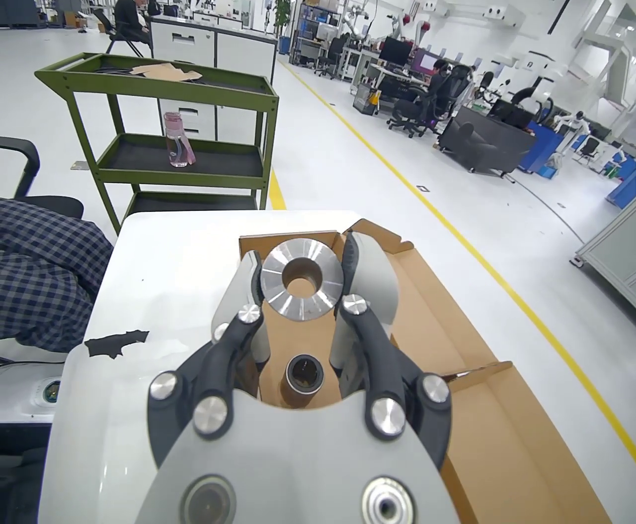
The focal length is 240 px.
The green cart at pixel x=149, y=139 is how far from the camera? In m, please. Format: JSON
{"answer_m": 1.062}
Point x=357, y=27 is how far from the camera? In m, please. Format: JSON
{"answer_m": 4.697}
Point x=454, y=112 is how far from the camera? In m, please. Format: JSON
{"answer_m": 3.543}
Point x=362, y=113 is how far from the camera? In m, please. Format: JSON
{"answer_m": 3.642}
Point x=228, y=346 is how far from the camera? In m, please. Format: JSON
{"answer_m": 0.077}
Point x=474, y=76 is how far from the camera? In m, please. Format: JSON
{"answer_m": 3.375}
